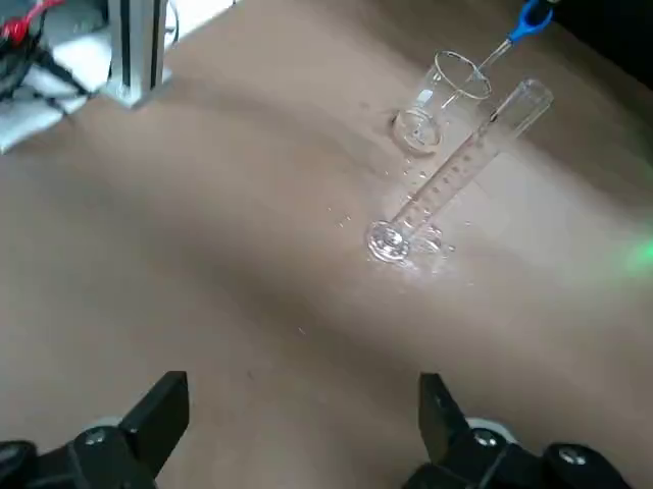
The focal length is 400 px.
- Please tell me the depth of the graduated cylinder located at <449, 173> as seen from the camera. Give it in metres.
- I'd say 0.411 m.
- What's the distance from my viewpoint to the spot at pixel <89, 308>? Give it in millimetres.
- It's roughly 335 mm from the lens.
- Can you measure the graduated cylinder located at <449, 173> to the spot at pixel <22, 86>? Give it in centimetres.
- About 46.4 cm apart.
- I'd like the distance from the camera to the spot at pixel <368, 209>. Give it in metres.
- That's 0.515 m.
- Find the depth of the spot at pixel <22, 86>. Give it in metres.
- Somewhere near 0.422 m.
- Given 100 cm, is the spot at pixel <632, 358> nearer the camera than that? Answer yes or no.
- yes
